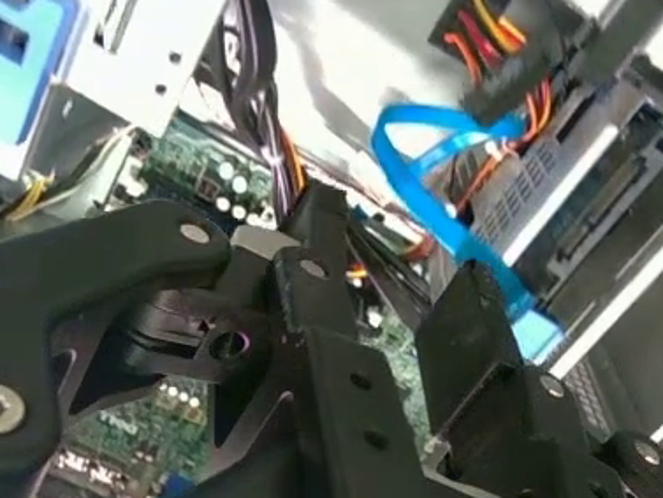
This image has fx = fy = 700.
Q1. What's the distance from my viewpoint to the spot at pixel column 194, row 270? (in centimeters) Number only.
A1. 10.7

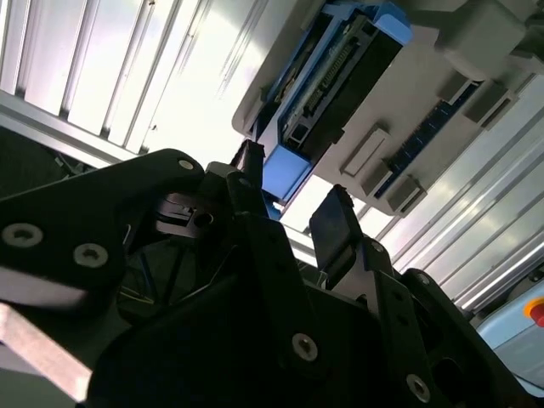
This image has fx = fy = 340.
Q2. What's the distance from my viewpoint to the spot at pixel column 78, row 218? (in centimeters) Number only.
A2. 7.3

